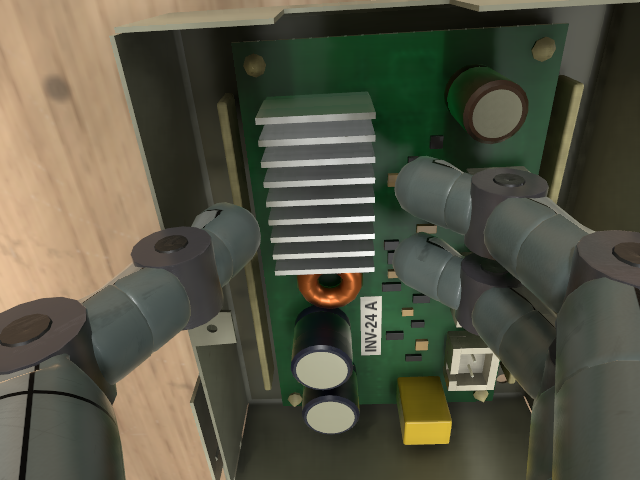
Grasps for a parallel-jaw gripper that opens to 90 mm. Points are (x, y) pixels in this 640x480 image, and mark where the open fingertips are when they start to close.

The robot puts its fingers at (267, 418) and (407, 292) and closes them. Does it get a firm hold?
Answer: No

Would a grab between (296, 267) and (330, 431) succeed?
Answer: No

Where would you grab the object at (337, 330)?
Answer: [[272, 363], [383, 353]]

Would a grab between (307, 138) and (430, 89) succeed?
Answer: No

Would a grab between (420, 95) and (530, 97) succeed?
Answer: Yes

